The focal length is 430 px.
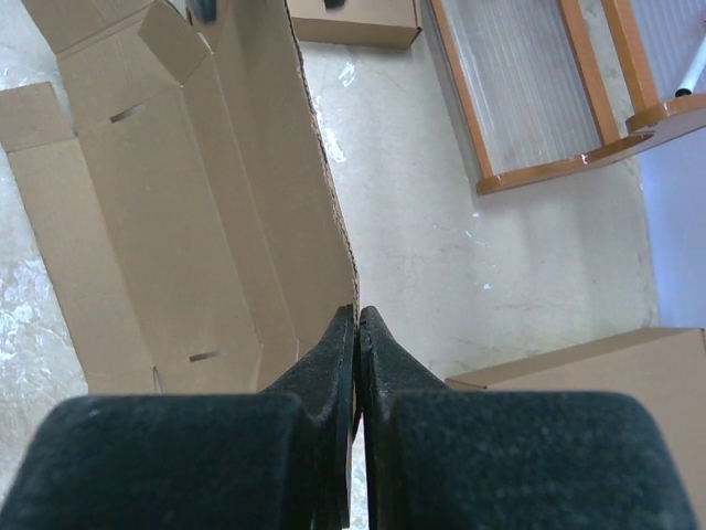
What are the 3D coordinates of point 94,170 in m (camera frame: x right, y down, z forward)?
(-0.189, -0.071, 0.305)

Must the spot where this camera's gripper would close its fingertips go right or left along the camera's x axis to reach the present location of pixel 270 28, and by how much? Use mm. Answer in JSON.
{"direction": "left", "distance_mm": 33}

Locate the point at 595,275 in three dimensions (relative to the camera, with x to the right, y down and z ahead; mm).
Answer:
(254, 5, 466)

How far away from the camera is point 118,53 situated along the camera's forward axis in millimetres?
282

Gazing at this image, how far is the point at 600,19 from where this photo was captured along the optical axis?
516 millimetres

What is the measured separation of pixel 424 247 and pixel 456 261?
35mm

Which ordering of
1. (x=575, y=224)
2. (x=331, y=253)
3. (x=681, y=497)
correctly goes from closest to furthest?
1. (x=681, y=497)
2. (x=331, y=253)
3. (x=575, y=224)

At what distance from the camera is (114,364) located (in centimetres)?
31.0

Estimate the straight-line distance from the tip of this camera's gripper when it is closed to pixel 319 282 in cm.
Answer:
4.8

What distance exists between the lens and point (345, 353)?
101 mm

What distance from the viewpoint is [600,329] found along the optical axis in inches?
18.10

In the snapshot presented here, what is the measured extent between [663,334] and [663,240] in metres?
0.14

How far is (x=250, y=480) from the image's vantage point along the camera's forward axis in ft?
0.10

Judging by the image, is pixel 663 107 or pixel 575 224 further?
pixel 575 224

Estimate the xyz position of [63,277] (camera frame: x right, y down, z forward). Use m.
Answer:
(-0.214, 0.005, 0.308)

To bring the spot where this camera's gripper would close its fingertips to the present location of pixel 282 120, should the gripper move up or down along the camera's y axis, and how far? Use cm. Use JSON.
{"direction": "up", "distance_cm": 7.7}

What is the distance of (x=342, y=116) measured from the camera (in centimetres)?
39.7

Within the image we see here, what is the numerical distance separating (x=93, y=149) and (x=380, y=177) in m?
0.23

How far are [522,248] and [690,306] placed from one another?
212mm

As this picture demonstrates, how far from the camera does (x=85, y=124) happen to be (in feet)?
0.97

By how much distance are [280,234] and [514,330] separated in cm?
29.0

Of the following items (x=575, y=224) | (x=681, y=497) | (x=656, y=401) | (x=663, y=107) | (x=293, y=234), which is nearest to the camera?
(x=681, y=497)

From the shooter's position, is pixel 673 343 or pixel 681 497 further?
pixel 673 343

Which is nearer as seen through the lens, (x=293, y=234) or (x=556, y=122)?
(x=293, y=234)

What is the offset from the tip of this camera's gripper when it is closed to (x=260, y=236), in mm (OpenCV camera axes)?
(-59, -36, 111)

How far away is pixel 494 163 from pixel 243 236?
28.1cm

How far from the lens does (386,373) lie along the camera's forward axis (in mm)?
88
